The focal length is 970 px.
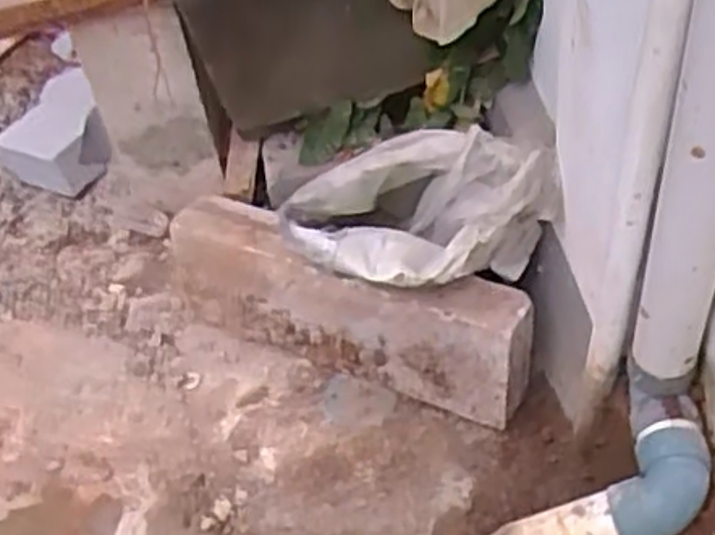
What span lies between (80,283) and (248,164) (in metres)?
0.38

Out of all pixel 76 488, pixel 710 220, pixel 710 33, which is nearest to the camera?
pixel 710 33

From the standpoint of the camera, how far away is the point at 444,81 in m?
1.70

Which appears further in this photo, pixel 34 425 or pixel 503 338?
pixel 34 425

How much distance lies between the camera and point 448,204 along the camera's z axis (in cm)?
139.4

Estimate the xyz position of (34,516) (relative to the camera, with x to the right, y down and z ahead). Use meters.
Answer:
(-0.495, 0.384, 1.535)

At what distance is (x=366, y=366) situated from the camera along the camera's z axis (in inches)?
61.73

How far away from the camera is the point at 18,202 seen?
201.3cm

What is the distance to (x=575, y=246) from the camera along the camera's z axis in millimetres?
1303

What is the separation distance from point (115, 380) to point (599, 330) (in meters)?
0.90

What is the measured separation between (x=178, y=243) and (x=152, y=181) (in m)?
0.32

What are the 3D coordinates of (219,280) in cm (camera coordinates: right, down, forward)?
(-23.0, 2.2, 164.6)

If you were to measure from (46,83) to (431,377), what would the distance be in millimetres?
1365

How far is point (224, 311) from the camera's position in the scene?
1703mm

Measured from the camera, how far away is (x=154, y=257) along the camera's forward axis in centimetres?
184.6

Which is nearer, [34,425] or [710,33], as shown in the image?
[710,33]

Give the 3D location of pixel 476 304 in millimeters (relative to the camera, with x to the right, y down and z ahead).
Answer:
(176, 55, 1421)

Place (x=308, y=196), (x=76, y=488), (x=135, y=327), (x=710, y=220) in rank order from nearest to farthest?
(x=710, y=220), (x=308, y=196), (x=76, y=488), (x=135, y=327)

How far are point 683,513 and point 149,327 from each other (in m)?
1.02

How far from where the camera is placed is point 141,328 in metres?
1.75

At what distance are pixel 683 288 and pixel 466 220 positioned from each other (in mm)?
417

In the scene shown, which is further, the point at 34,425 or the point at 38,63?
the point at 38,63

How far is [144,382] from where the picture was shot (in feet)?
5.54
